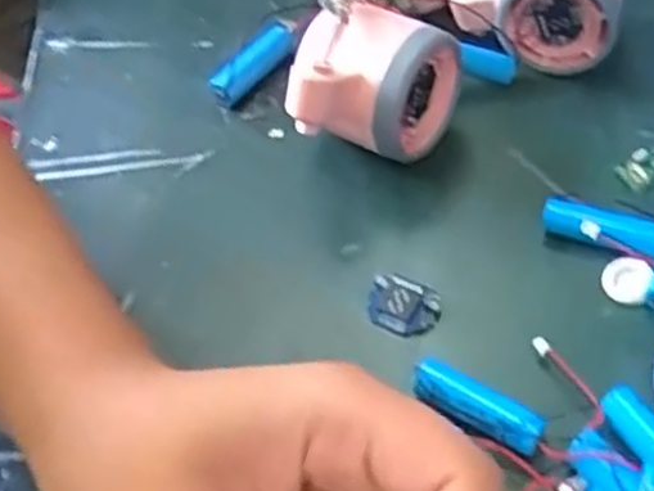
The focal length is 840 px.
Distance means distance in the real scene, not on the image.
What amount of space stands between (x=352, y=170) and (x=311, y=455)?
0.671 ft

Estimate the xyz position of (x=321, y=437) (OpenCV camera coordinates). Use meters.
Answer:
(0.000, 0.041, 0.185)

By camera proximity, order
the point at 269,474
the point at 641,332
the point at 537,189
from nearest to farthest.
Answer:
the point at 269,474
the point at 641,332
the point at 537,189

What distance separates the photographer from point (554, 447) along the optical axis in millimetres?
274

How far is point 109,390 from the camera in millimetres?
213

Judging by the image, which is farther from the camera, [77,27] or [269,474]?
[77,27]

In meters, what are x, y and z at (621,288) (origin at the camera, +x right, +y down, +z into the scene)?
(0.116, 0.017, 0.319)

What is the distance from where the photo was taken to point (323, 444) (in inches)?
7.30

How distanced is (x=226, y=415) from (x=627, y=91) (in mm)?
277

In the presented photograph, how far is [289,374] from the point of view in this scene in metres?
0.195

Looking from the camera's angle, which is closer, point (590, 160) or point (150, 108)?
point (590, 160)

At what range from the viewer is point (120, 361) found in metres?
0.224

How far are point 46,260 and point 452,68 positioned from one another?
18.5 centimetres

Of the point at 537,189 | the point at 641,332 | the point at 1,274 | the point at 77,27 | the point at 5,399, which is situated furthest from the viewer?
the point at 77,27

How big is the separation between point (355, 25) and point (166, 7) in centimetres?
15.3

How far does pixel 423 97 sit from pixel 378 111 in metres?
0.025

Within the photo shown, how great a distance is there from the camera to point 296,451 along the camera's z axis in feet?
0.617

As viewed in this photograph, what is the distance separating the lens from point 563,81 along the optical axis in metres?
0.396

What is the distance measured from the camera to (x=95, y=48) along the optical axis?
0.451 metres

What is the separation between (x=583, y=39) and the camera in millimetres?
375

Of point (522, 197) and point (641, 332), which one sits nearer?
point (641, 332)

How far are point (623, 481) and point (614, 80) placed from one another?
0.208m

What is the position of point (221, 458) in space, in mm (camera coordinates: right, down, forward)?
(-22, 46, 190)
